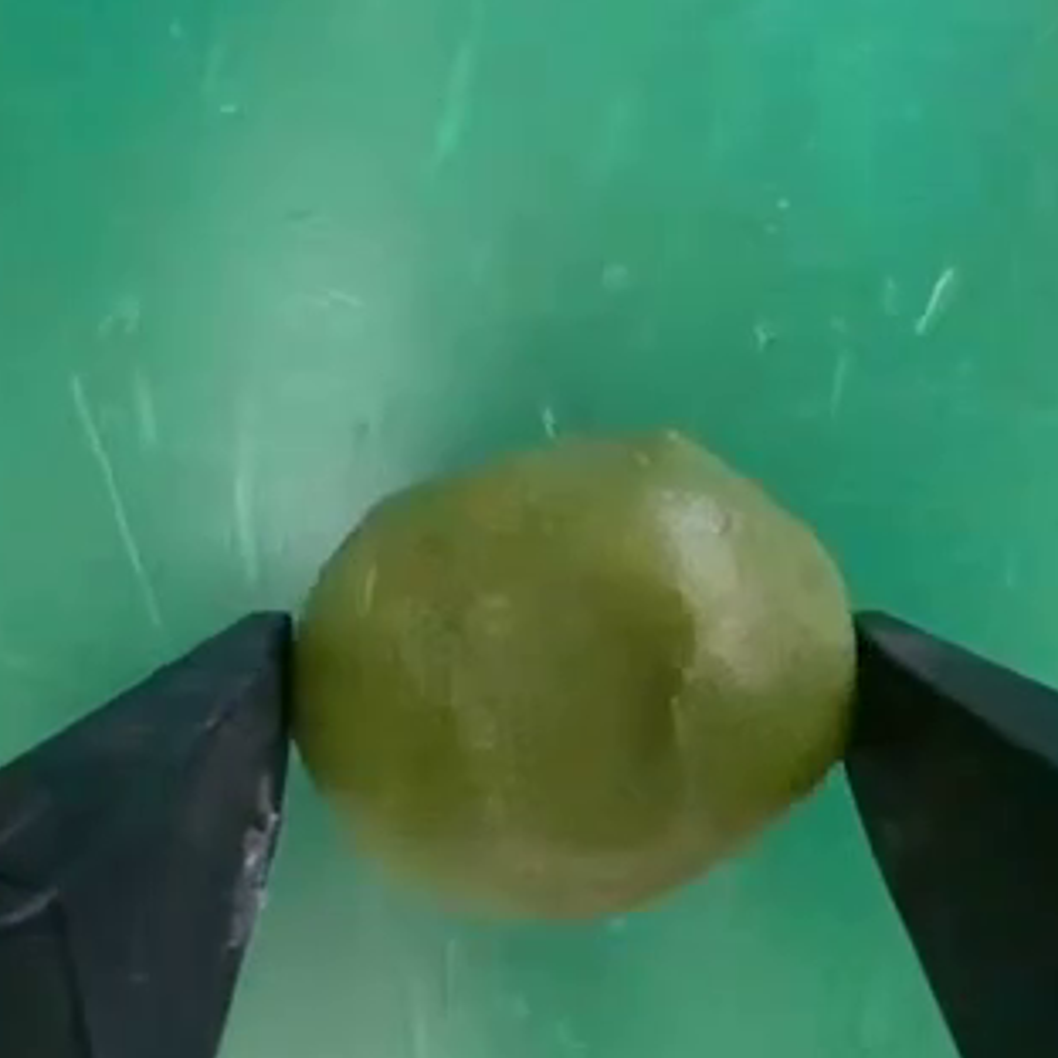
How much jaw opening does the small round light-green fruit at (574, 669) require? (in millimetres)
50 millimetres

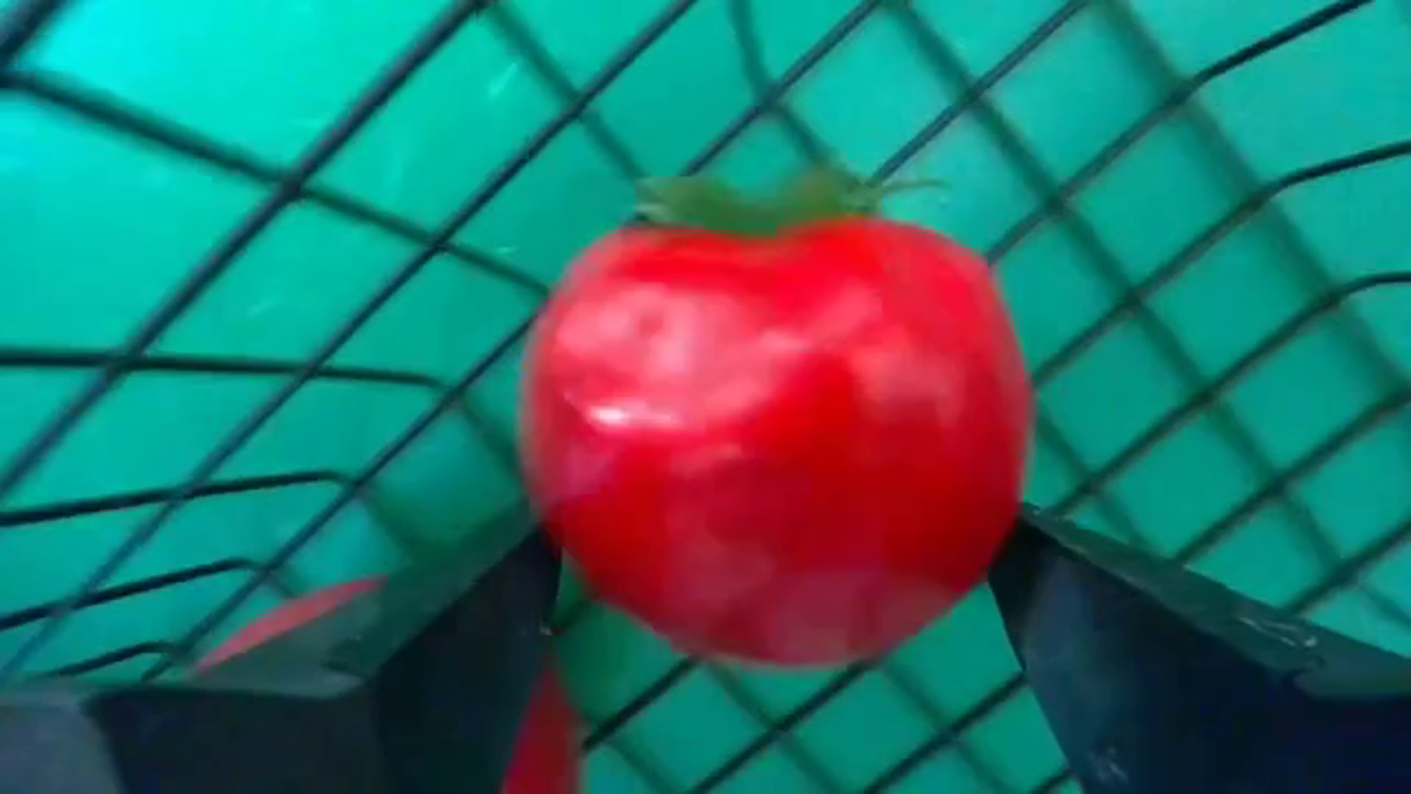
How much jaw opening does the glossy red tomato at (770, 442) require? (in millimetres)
61 millimetres

